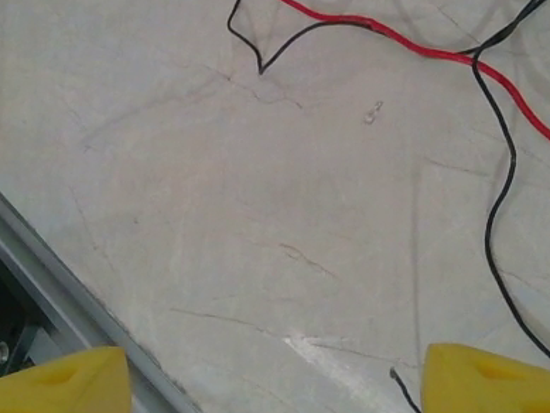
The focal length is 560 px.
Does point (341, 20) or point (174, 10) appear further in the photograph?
point (174, 10)

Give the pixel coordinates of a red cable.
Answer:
(385,30)

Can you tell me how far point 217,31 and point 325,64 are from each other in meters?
0.08

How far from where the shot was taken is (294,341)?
9.84 inches

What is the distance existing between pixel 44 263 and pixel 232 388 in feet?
0.57

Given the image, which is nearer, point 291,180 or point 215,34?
point 291,180

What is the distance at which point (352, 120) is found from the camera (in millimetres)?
247

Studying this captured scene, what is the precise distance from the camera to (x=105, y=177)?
0.34 m

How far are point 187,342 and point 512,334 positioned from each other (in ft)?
0.51

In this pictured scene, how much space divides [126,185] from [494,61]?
0.21 m

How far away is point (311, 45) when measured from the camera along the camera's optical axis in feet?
0.87

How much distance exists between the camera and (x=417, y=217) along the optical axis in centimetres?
22.5

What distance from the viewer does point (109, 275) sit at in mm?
327

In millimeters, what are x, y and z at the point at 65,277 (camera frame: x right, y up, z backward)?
(-132, -45, -352)

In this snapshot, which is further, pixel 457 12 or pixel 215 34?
pixel 215 34

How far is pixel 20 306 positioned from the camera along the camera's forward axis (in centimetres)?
35.8

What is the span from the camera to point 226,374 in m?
0.27

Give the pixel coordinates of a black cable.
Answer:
[509,177]

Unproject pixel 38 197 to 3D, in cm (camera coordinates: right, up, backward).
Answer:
(-16.3, 0.7, -38.1)
